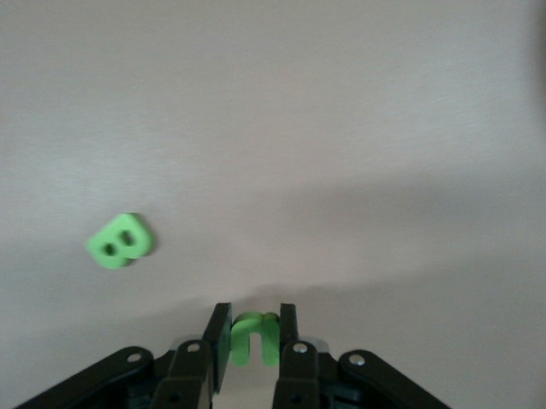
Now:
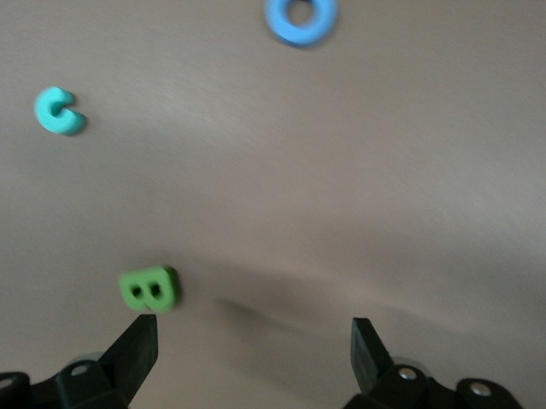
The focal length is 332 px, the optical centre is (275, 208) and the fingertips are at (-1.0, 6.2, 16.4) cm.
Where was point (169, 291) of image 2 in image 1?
[141, 234]
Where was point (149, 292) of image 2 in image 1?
[122, 244]
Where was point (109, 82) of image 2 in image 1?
out of view
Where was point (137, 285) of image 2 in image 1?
[107, 242]
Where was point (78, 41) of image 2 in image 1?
out of view
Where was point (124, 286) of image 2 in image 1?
[94, 249]
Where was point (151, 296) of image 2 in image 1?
[125, 247]
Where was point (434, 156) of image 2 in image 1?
out of view
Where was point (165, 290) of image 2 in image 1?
[136, 234]
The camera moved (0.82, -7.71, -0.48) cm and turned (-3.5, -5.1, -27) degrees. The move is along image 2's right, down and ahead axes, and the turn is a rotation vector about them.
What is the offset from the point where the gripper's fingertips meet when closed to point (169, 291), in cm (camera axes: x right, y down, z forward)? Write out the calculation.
Same point in image 1: (141, 234)
Lens distortion: small
Corrected for the turn = (141, 234) rotated by (3.5, 5.1, 27) degrees = (180, 159)
Shift in y = 159 - 291 = -132 px
Pixels from centre = 159 - 208 = -49 px
Depth = (focal length * move down - pixels from centre * move ahead) / shift = (332 * (-7.71) - (-49) * (-0.48)) / (-132) = (-2559.72 - 23.52) / (-132) = -2583.24 / (-132) = 19.6 cm
Right of the camera = (x - centre x) * depth / focal length = (169 - 275) * 19.6 / 332 = -6.3 cm
Down from the camera = (y - centre y) * depth / focal length = (291 - 208) * 19.6 / 332 = 4.9 cm
Offset = (right, down, depth) - fingertips = (-6.3, 4.9, 19.6) - (-1.0, 6.2, 16.4) = (-5.3, -1.3, 3.2) cm
Between the fingers? no
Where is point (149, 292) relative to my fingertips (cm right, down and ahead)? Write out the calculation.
Same point in image 1: (122, 244)
Lens distortion: small
Corrected for the turn = (122, 244) rotated by (3.5, 5.1, 27) degrees = (160, 159)
Shift in y = 159 - 292 = -133 px
Pixels from centre = 159 - 208 = -49 px
Depth = (focal length * move down - pixels from centre * move ahead) / shift = (332 * (-7.71) - (-49) * (-0.48)) / (-133) = (-2559.72 - 23.52) / (-133) = -2583.24 / (-133) = 19.4 cm
Right of the camera = (x - centre x) * depth / focal length = (149 - 275) * 19.4 / 332 = -7.4 cm
Down from the camera = (y - centre y) * depth / focal length = (292 - 208) * 19.4 / 332 = 4.9 cm
Offset = (right, down, depth) - fingertips = (-7.4, 4.9, 19.4) - (-1.0, 6.2, 16.4) = (-6.4, -1.3, 3.0) cm
Between the fingers? no
